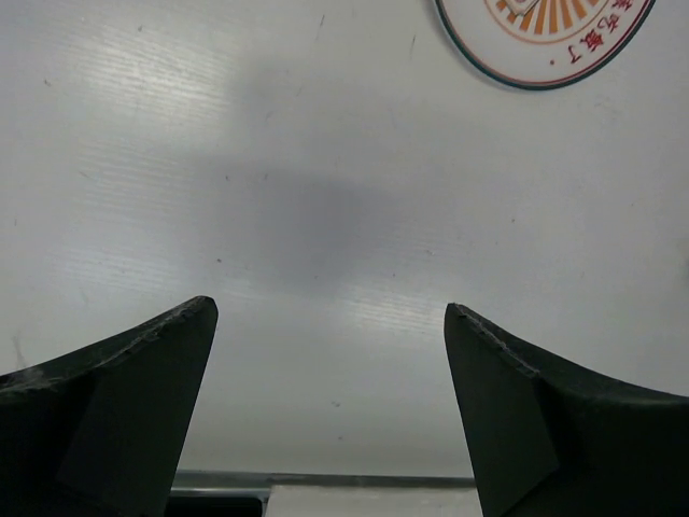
Tell me by how much pixel (x=347, y=494) is farther from the camera than pixel (x=565, y=181). No need to be exact.
Answer: Pixel (x=347, y=494) sits 7 cm further back.
From this vantage point, how far off is pixel (x=532, y=262)? No need to be exact.
Answer: I'd estimate 37 cm.
the depth at pixel (x=347, y=172)? No need to be exact.
Answer: 31 cm from the camera.
i need the depth for pixel (x=650, y=302)
No need to be exact.
Answer: The depth is 42 cm.
Give me the range from the camera to pixel (x=237, y=366). No need to be exact.
Answer: That's 35 cm.
Pixel (x=347, y=172) and pixel (x=650, y=302): distance? No need to be exact.
Answer: Somewhere around 34 cm.
20 cm: is pixel (x=205, y=410) farther than that from the camera?
Answer: yes
